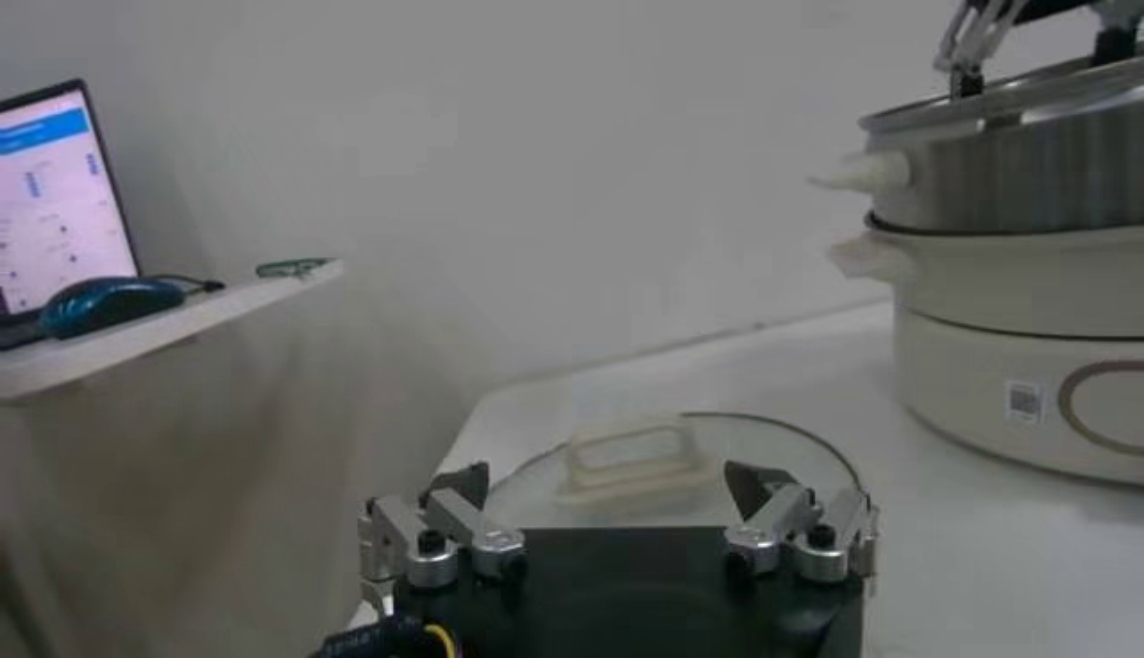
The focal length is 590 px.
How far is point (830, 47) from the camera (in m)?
0.632
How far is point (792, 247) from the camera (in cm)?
69.4
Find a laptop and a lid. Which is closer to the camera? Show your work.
Laptop: at (65, 240), depth ≈ 66.8 cm
Lid: at (633, 474), depth ≈ 40.2 cm
Compare the depths: 40.2 < 66.8
Closer to the camera: lid
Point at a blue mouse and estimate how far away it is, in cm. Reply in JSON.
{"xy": [100, 303], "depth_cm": 45.9}
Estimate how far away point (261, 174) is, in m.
0.719
